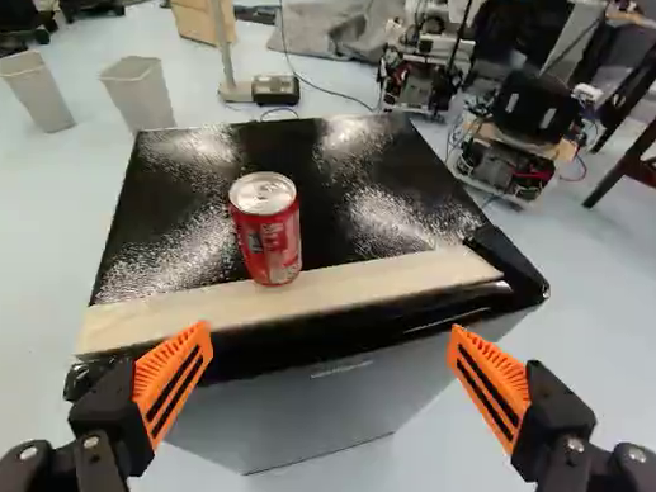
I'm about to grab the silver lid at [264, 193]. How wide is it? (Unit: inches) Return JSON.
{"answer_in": 2}
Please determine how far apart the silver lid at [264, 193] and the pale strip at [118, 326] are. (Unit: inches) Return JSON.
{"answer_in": 8}
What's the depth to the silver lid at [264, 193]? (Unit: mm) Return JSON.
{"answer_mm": 259}
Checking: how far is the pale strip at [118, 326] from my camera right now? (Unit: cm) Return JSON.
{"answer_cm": 29}
